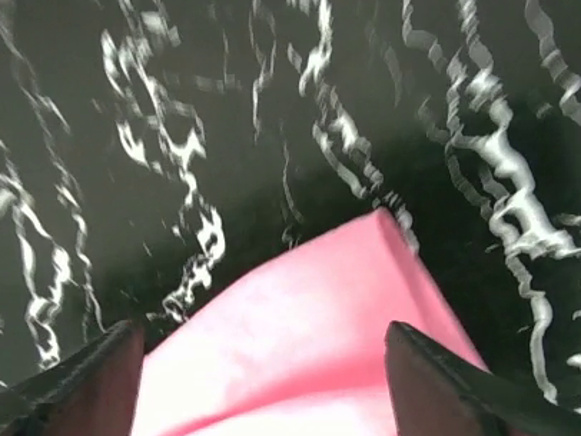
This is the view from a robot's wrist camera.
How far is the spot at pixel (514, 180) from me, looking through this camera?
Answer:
Relative to the camera, the spot at pixel (514, 180) sits at a depth of 25.7 centimeters.
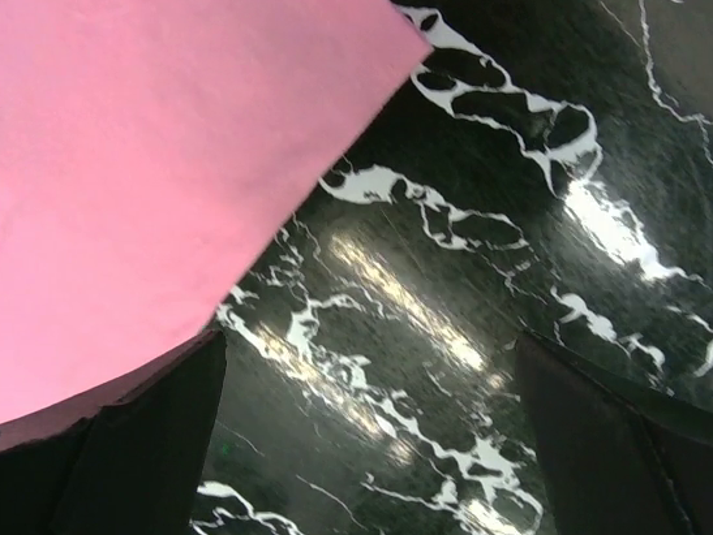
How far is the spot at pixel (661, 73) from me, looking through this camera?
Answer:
Relative to the camera, the spot at pixel (661, 73) sits at a depth of 16.8 centimeters.
